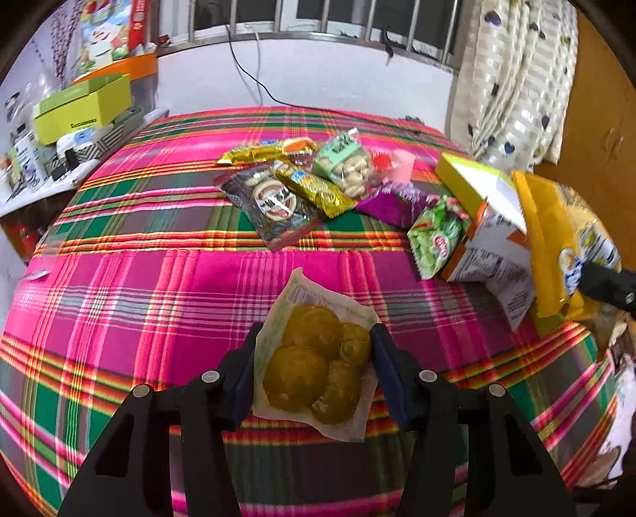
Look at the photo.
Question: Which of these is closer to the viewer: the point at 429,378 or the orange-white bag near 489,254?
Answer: point at 429,378

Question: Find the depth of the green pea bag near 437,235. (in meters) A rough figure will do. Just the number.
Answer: 0.18

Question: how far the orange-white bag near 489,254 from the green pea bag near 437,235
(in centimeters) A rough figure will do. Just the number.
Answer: 5

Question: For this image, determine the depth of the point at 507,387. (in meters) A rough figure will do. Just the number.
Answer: 0.12

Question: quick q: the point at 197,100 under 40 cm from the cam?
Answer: no

